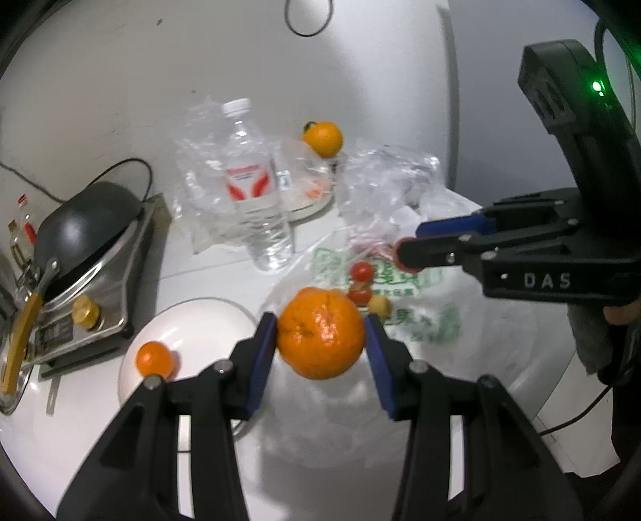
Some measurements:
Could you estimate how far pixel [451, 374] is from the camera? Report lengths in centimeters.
~18.4cm
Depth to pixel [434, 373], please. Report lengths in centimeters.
~7.0cm
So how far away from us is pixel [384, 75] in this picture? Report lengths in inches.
~22.3in
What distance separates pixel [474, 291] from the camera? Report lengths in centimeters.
~25.2cm
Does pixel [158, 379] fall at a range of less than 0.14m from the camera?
yes
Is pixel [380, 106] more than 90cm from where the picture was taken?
no
